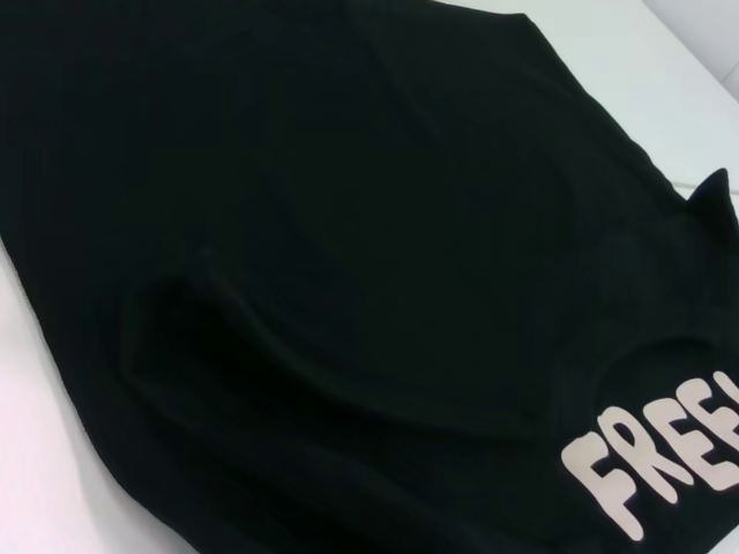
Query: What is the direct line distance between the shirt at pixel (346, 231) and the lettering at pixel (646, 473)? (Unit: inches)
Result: 7.0 in
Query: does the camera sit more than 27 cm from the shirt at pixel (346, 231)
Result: yes
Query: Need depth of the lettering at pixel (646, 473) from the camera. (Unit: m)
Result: 0.325 m
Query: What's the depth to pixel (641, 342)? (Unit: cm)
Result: 39.5 cm
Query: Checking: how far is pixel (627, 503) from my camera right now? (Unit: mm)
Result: 307 mm
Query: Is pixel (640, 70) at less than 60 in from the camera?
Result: yes
